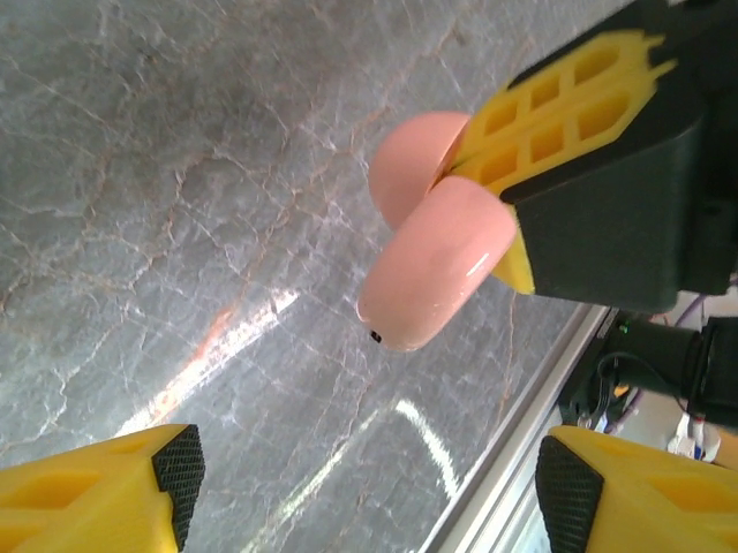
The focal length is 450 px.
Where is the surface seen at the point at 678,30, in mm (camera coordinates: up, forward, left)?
(50, 91, -64)

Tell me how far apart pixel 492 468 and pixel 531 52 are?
0.269m

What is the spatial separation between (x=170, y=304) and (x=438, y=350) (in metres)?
0.148

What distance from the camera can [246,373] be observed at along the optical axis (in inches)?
6.67

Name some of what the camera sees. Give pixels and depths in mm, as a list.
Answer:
- grey table [174, 230]: 145 mm

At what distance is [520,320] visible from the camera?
1.006 feet

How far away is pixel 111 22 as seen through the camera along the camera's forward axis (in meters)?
0.126

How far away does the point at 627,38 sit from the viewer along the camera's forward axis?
100 mm

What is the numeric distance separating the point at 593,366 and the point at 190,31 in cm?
38.6

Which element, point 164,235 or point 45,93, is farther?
point 164,235

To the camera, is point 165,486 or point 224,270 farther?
point 224,270

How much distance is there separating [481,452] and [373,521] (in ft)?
0.317

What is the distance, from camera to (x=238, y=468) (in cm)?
17.2

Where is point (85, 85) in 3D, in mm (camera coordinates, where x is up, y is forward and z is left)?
(53, 124, 77)

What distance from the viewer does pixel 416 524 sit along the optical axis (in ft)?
0.836

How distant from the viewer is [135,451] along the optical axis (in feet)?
0.258

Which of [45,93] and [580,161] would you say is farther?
[45,93]

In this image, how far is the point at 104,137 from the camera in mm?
129
